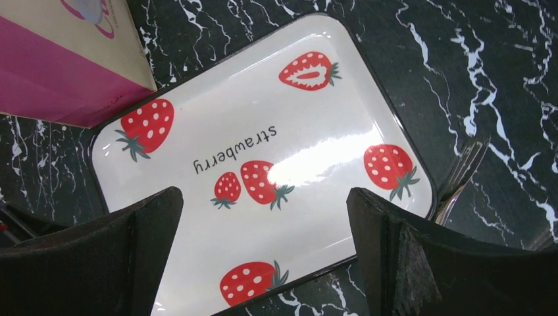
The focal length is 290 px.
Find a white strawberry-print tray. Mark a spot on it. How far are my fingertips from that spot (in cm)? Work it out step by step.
Where the fingertips would meet: at (263, 193), depth: about 14.9 cm
White strawberry-print tray: at (276, 133), depth: about 32.7 cm
Forward = object depth - fingertip depth = 32.7 - 14.9 = 17.8 cm
Right of the fingertips: about 0.4 cm
Down from the fingertips: about -4.9 cm
Distance = sqrt(forward^2 + right^2 + down^2) = sqrt(17.8^2 + 0.4^2 + (-4.9)^2) = 18.5 cm
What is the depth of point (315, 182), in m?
0.31
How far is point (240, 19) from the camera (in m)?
0.35
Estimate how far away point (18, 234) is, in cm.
25.0
